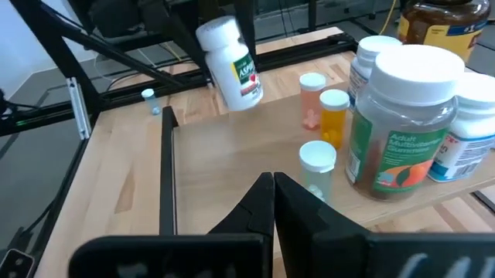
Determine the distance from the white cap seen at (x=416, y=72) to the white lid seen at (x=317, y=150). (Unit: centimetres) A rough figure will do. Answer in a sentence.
The white lid seen at (x=317, y=150) lies at a distance from the white cap seen at (x=416, y=72) of about 8 centimeters.

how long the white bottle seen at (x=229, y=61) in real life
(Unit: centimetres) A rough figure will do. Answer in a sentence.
The estimated length of the white bottle seen at (x=229, y=61) is 9 centimeters.

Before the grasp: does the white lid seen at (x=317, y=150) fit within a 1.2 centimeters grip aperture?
no

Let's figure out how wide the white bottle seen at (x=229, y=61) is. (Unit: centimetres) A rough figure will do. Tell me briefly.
The white bottle seen at (x=229, y=61) measures 4 centimeters across.

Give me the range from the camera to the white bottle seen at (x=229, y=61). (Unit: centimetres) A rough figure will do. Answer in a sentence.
The z-distance from the camera to the white bottle seen at (x=229, y=61) is 23 centimeters.

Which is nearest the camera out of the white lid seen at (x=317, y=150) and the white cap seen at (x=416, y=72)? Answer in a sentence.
Between the white cap seen at (x=416, y=72) and the white lid seen at (x=317, y=150), the nearer to the camera turns out to be the white cap.

